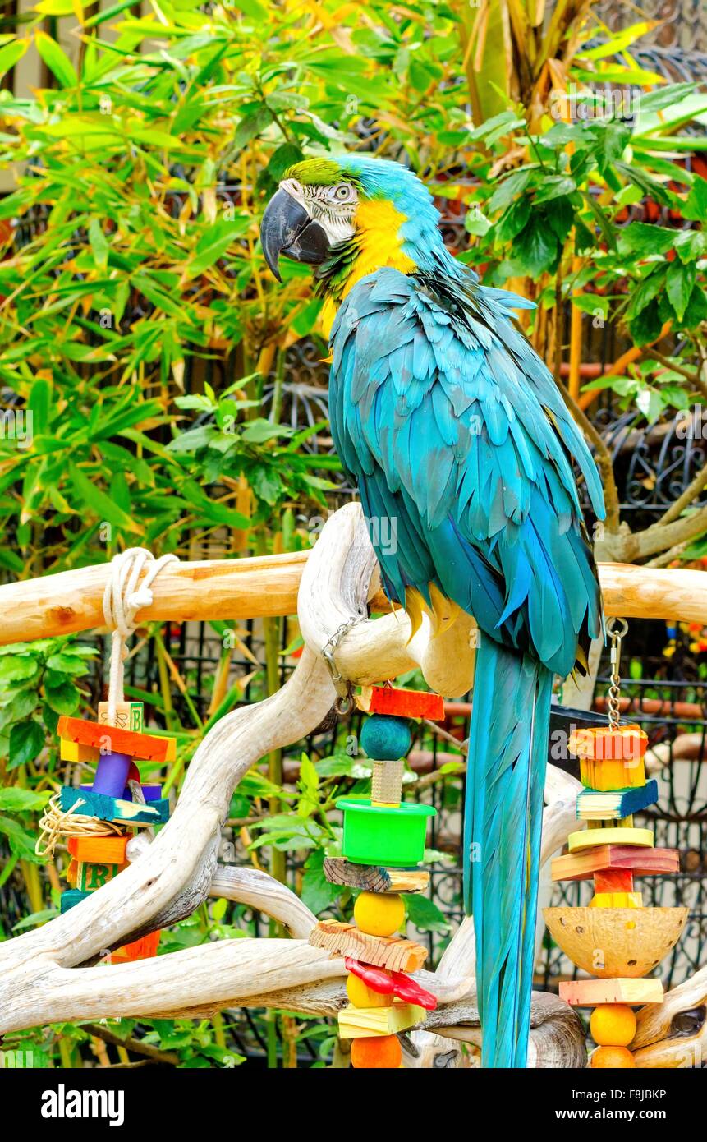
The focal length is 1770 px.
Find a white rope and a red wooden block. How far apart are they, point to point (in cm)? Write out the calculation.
White rope: at (128, 606), depth ≈ 156.6 cm
Red wooden block: at (615, 861), depth ≈ 146.1 cm
Difference in the image plane ≈ 46.4 cm
Depth difference = 156.6 - 146.1 = 10.5 cm
Distance = sqrt(difference in the image plane^2 + depth difference^2) = sqrt(46.4^2 + 10.5^2) = 47.6 cm
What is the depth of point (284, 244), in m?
1.466
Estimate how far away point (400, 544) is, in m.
1.410
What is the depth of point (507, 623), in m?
1.338
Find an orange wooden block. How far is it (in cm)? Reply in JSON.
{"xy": [117, 740], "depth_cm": 152.1}
